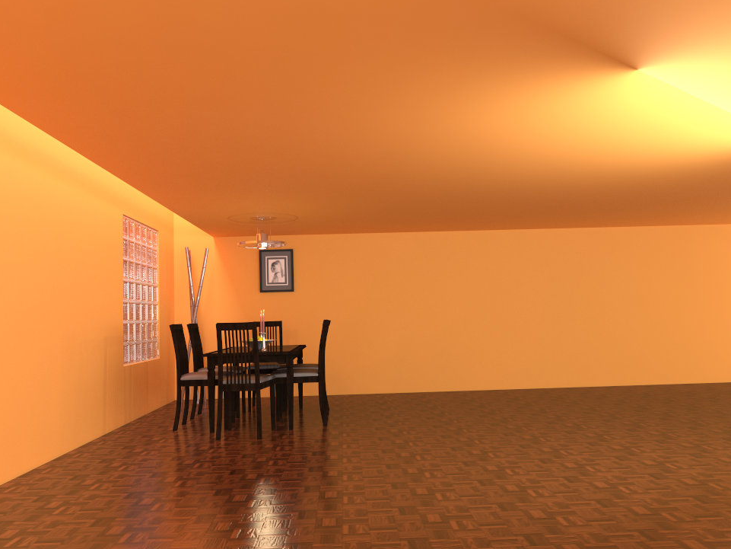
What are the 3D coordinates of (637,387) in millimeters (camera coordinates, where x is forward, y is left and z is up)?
(7087, -2852, -1179)

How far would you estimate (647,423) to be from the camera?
4805mm

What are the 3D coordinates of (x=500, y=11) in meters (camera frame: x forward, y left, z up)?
(2.03, -0.41, 0.79)

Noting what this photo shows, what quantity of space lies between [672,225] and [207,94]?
6175mm

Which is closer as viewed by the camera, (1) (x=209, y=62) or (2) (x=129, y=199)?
(1) (x=209, y=62)

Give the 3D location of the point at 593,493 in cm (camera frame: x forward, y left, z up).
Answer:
(302, -102, -97)

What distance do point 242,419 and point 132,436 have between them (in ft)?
3.20

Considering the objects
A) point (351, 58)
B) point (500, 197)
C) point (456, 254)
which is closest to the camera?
point (351, 58)

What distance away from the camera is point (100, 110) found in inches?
112

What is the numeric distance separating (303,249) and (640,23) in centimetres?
535

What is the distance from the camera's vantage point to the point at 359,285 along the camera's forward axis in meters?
7.24

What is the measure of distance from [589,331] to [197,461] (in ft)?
15.7

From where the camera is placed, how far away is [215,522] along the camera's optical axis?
273cm

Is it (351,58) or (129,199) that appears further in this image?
(129,199)

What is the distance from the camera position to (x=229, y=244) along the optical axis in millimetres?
7222

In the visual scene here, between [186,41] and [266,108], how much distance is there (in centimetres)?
73

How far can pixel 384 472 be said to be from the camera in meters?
3.53

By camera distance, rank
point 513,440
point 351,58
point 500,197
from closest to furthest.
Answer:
point 351,58 → point 513,440 → point 500,197

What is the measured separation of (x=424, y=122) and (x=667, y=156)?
5.73 feet

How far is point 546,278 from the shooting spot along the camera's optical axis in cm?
731

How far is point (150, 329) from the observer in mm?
6335

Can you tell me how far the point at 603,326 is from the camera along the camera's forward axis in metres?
7.30

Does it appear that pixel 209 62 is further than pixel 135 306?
No
